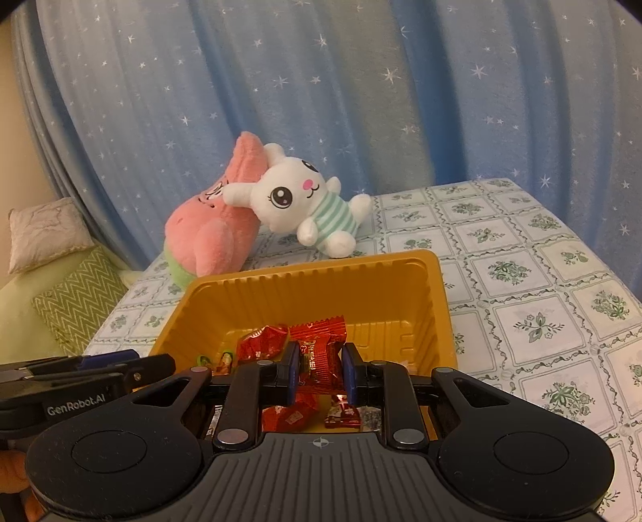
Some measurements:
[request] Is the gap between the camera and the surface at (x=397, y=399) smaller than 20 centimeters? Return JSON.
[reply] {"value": true}
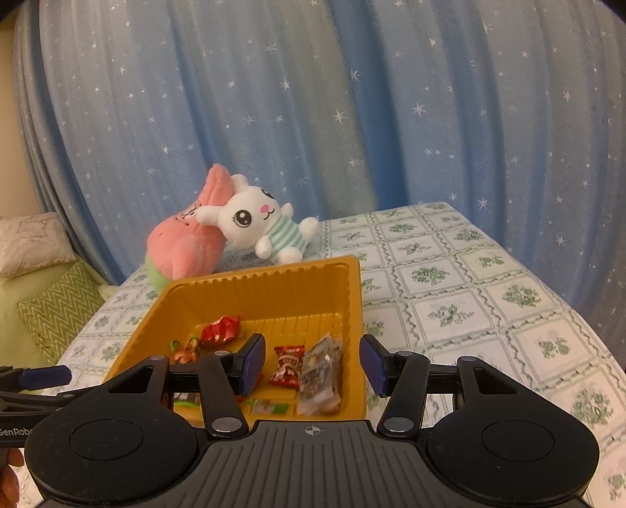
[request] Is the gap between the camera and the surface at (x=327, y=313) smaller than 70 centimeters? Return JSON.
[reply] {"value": true}
